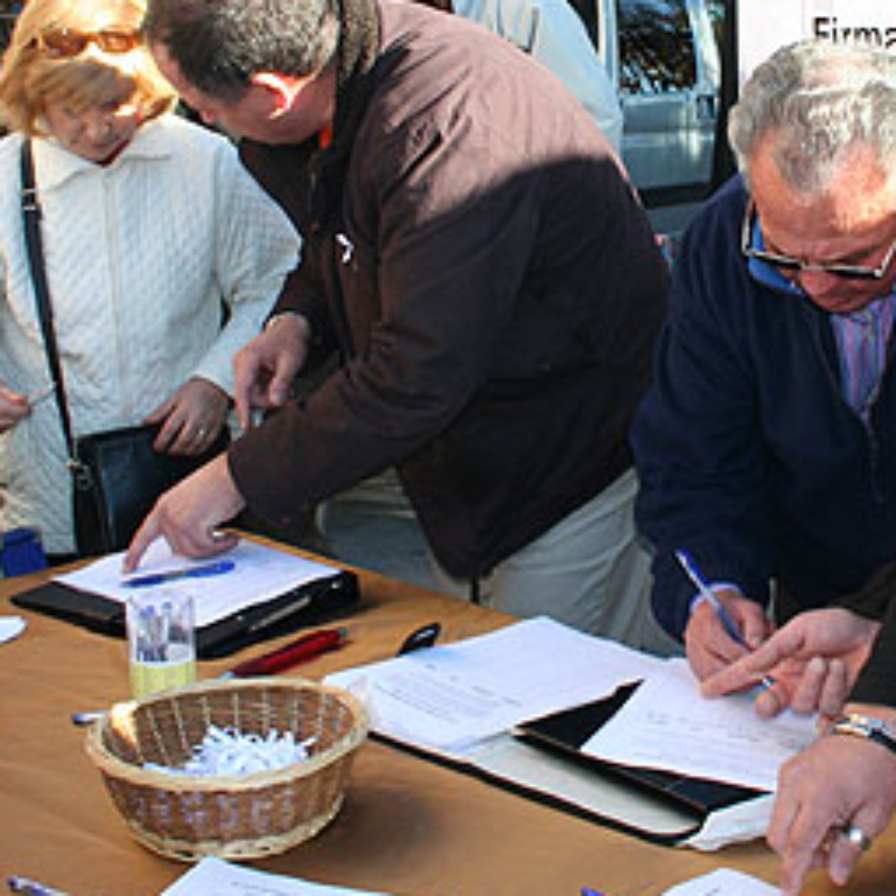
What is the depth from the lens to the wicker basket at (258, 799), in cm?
170.0
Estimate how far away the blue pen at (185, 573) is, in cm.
260.0
